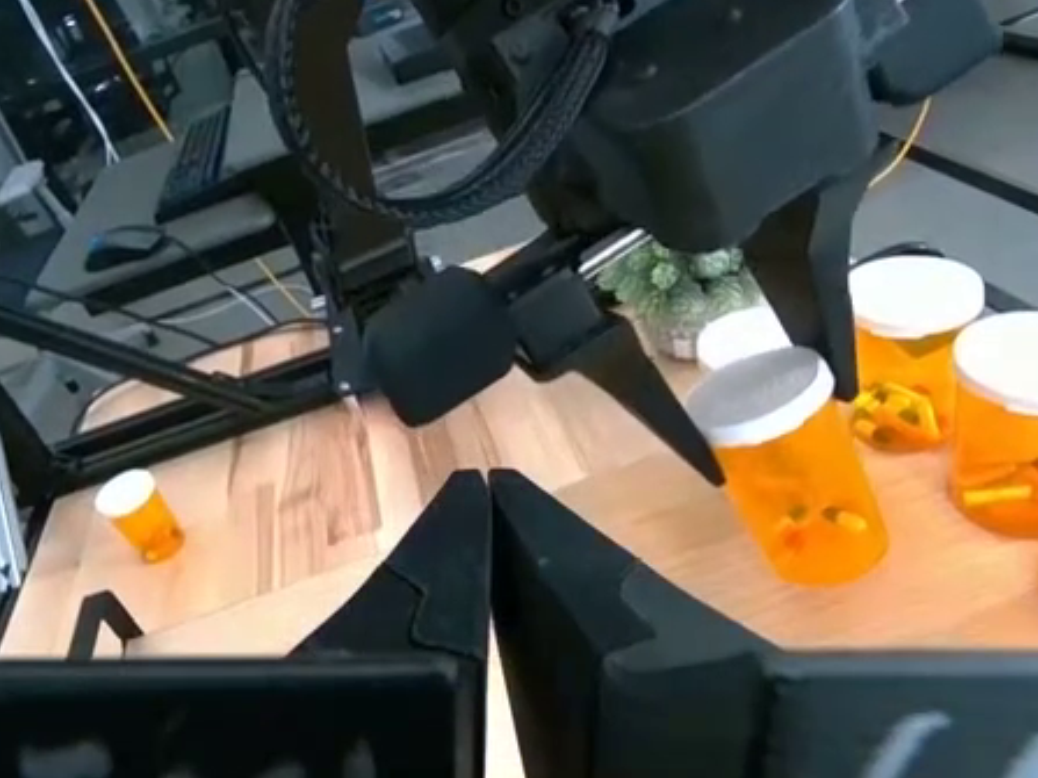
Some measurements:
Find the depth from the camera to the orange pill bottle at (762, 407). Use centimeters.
22.1
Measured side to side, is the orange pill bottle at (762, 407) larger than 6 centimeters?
no
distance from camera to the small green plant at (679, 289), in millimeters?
545
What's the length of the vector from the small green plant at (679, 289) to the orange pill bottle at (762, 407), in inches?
13.5
